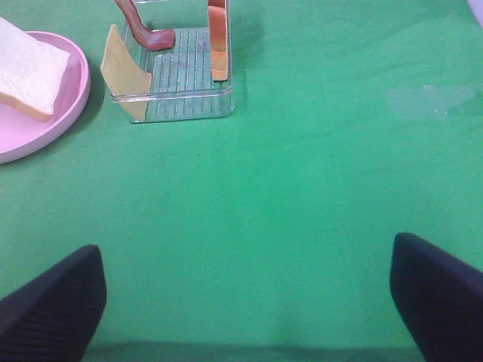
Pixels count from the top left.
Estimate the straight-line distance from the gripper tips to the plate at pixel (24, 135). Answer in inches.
15.9
